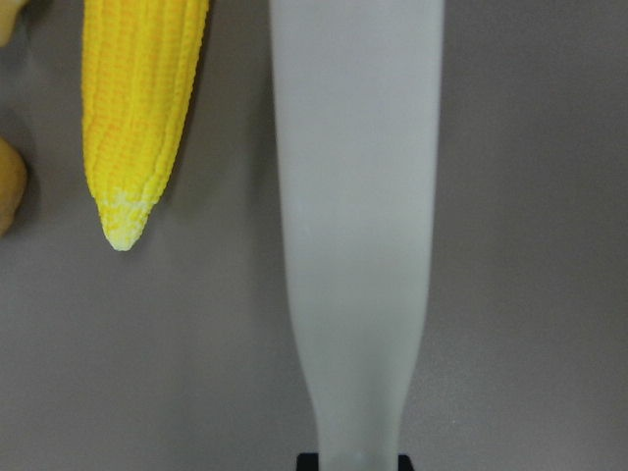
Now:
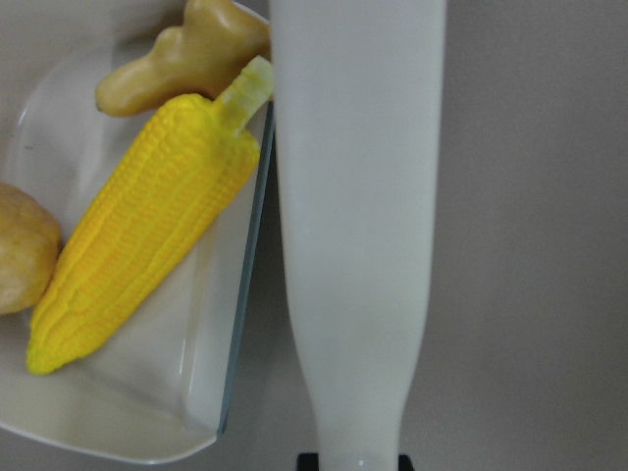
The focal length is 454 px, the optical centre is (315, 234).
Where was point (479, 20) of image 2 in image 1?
out of view
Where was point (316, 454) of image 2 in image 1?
on the gripper
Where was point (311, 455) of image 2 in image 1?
on the gripper
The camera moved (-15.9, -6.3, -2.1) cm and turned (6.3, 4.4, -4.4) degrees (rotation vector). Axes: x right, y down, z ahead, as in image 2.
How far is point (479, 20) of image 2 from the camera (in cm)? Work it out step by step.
Match in image 1: out of view, so can't triangulate
Estimated depth ≈ 23.2 cm
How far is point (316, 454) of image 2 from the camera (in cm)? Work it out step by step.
Match in image 1: it moves with the camera, so can't triangulate
Estimated depth ≈ 13.9 cm
